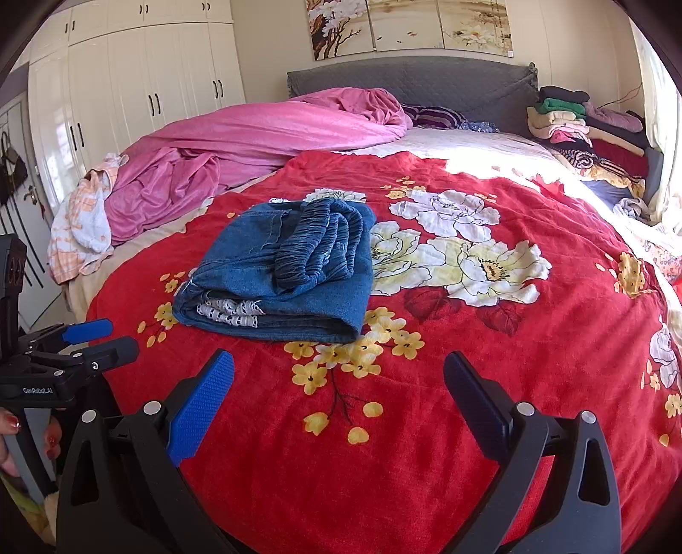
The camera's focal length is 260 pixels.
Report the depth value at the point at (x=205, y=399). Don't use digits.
eighty-one millimetres
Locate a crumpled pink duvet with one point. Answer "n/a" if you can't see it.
(x=264, y=132)
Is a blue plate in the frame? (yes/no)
no
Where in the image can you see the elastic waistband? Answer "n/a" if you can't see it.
(x=311, y=247)
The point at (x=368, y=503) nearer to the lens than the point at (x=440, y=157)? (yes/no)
yes
